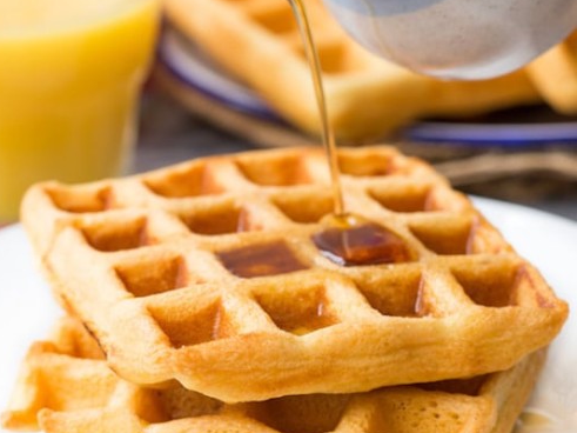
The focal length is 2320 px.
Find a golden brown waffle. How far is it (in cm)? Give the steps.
Position in the image: (276, 288)
Opposite edges: (37, 251), (563, 302)
Size in the image = √((563 - 37)² + (302 - 251)²) = 528 px
True size ≈ 12.4 cm
Depth = focal length · true size / size in the image = 2320 · 12.4 / 528 = 54.5 cm
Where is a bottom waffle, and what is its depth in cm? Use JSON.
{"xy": [270, 431], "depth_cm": 51.2}
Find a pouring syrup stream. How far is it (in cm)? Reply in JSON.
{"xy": [296, 4], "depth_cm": 55.5}
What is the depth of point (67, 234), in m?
0.557
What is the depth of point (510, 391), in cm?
53.3
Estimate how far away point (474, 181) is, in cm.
73.2
